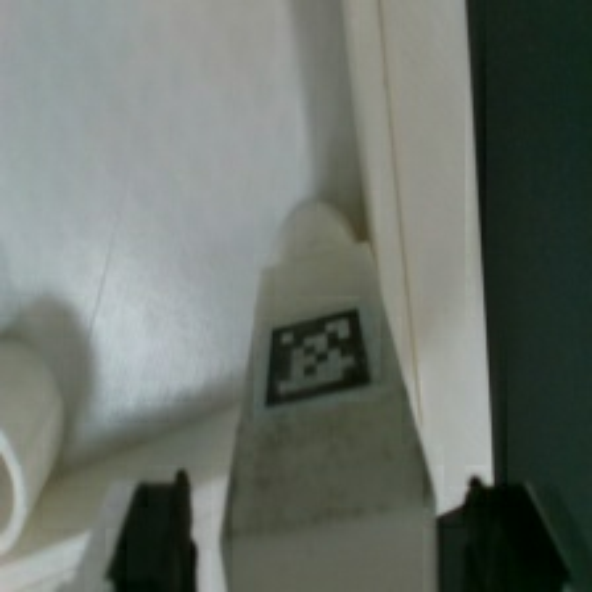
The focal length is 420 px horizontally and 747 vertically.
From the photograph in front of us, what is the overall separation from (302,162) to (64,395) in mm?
99

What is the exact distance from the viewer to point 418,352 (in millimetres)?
123

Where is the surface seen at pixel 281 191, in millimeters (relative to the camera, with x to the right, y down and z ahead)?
(-6, -19, 138)

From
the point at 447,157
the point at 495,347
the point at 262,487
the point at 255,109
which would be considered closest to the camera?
the point at 262,487

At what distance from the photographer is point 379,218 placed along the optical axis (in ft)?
0.376

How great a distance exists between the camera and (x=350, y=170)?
0.137 m

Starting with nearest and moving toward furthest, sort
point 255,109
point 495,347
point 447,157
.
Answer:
point 447,157 → point 255,109 → point 495,347

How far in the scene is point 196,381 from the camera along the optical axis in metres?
0.152

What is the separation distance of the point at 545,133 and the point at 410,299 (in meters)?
0.061

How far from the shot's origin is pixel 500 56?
0.436 feet

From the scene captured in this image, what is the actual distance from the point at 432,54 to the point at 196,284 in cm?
8.6

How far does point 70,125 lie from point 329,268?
0.088m

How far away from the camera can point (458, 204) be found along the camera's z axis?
0.374ft

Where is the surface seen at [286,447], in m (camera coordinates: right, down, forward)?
(-0.002, 0.015, 0.070)

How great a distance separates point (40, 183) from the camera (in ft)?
0.450

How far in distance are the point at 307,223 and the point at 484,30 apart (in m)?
0.065

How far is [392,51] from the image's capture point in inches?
4.16

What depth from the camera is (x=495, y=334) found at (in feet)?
0.499

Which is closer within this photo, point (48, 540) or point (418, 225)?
point (418, 225)

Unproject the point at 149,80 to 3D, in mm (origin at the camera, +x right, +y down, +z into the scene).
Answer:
(-47, -37, 131)

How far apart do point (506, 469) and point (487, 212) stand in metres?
0.060

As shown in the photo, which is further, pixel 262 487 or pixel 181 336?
pixel 181 336
